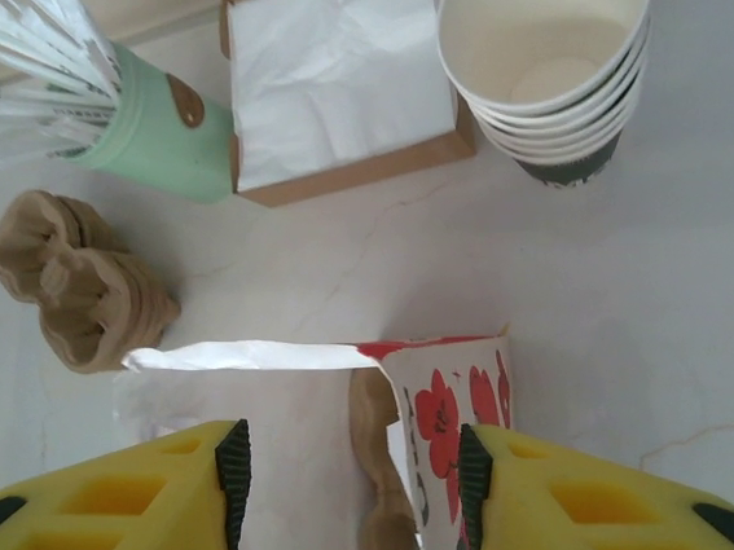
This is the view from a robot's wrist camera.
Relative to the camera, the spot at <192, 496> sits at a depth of 0.066 m.
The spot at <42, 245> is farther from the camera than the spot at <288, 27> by 0.086 m.
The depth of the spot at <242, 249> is 0.507 m.
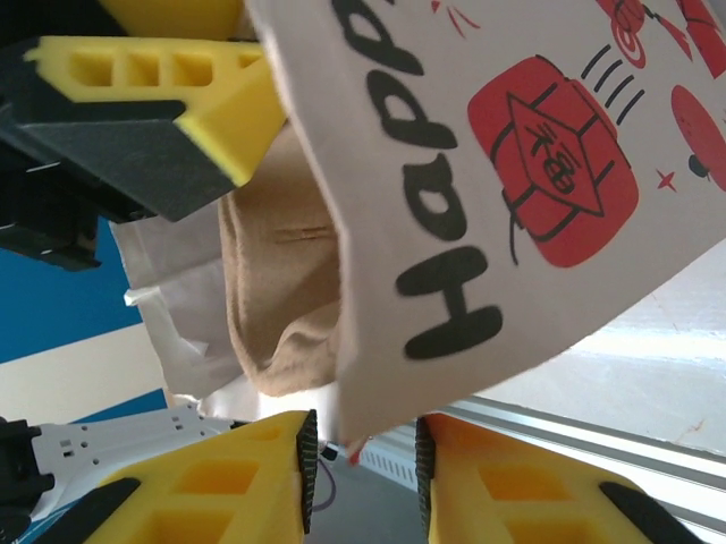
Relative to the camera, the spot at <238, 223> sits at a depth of 0.136 m.
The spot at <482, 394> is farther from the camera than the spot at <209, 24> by 0.251 m.
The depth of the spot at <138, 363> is 0.776 m.
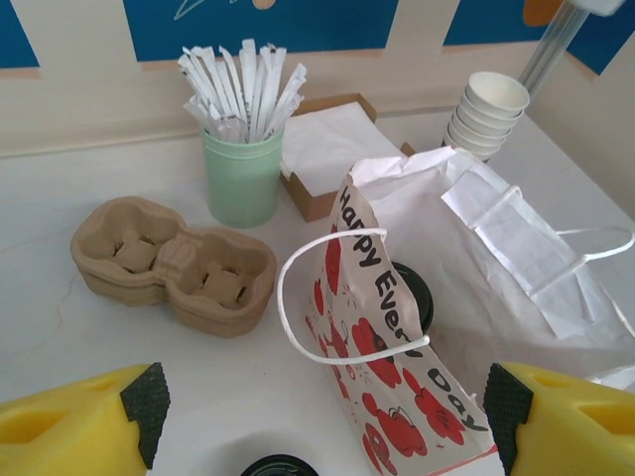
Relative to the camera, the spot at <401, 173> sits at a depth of 0.319 m.
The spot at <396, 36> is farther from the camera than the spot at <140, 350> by 0.243 m.
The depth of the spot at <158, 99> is 0.625 m.
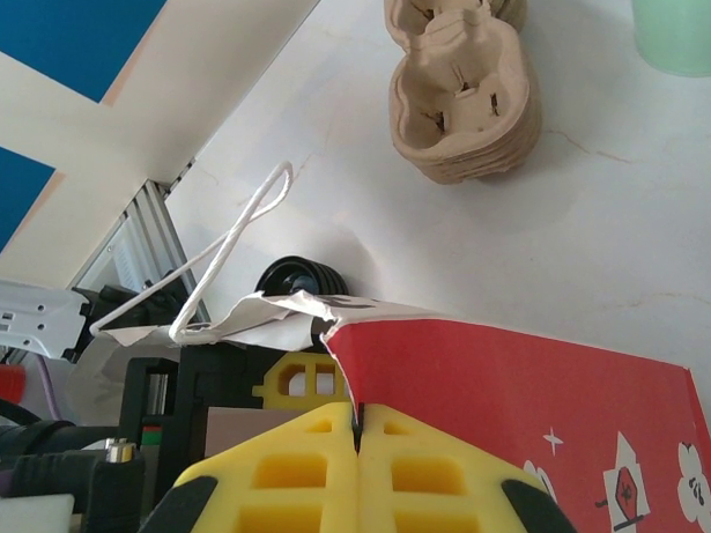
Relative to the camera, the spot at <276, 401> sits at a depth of 0.147 m.
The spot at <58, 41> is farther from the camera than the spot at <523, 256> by 0.200 m.
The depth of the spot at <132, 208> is 0.766 m.
